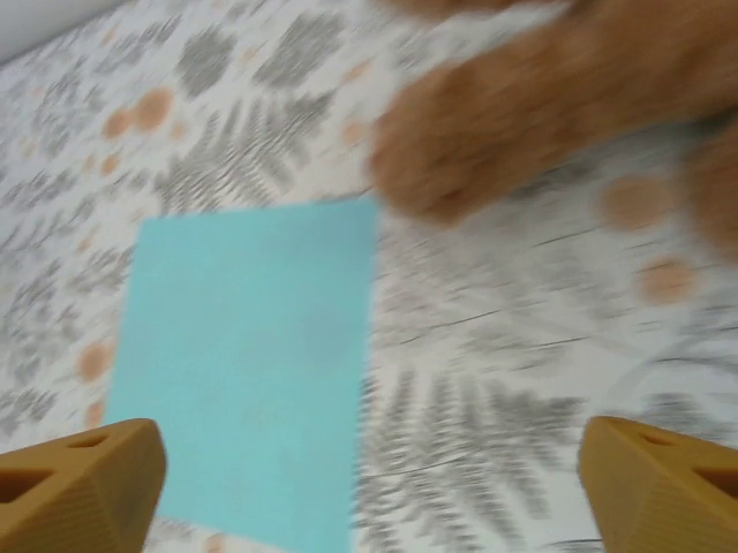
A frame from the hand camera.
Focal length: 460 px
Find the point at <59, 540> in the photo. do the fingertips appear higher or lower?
In the photo, the fingertips appear higher than the point at <59, 540>.
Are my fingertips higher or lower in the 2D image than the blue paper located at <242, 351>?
The fingertips are lower in the 2D image.
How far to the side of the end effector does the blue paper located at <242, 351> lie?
7.9 centimetres left, more or less.
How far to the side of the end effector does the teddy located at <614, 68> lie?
9.4 centimetres right, more or less.
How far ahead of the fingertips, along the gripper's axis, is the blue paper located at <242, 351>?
16.1 centimetres along the approach axis.
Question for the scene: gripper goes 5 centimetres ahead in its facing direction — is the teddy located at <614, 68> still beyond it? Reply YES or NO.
YES
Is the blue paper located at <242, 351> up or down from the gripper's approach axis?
Go down.
